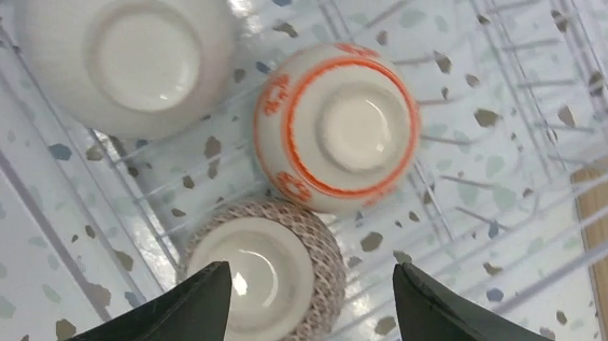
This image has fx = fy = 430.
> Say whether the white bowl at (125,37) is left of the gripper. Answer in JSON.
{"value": true}
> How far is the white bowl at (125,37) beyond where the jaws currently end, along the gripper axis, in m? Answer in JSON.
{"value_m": 0.11}
